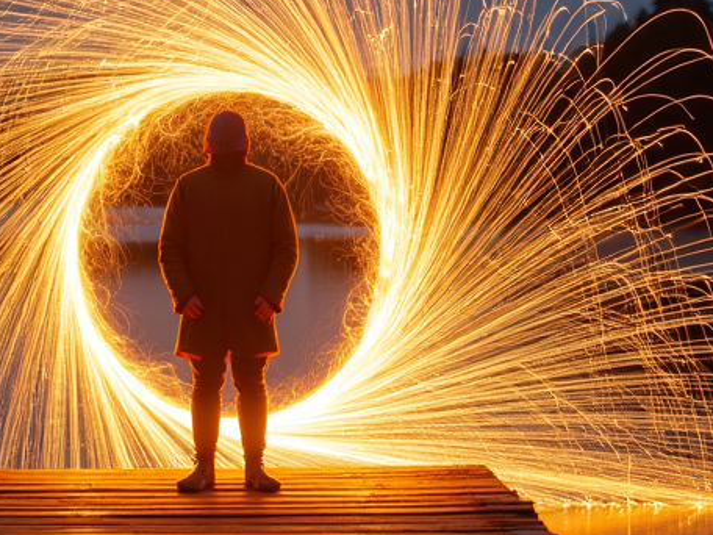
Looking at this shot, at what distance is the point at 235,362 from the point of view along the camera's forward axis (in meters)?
6.97

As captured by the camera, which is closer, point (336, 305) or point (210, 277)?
point (210, 277)

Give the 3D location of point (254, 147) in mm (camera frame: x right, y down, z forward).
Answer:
(-1172, -1370, 15525)

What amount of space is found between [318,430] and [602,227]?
154 inches

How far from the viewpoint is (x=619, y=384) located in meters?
18.3

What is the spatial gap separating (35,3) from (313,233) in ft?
198

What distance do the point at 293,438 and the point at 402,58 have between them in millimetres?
3121

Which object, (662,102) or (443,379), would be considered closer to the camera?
(443,379)

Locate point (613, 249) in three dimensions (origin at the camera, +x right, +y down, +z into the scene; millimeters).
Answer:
(9278, -663, 50677)

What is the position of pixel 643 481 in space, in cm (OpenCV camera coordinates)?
(266, 199, 1307)

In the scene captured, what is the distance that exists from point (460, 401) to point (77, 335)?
475 centimetres

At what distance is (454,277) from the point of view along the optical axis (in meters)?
11.3

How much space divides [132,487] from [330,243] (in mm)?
52848

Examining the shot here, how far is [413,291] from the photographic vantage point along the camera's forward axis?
10232 millimetres

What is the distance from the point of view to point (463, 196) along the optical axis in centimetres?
1194

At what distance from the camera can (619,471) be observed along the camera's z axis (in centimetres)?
1347

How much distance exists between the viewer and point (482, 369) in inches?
526

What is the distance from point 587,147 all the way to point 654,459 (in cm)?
4133

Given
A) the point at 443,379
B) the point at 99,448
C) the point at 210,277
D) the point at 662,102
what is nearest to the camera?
the point at 210,277

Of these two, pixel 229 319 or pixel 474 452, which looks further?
pixel 474 452

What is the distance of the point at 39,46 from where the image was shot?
9.73m

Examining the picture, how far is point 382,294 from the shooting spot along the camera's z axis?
1003 centimetres

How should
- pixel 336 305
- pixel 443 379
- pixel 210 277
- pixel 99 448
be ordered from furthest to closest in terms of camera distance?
pixel 336 305, pixel 99 448, pixel 443 379, pixel 210 277
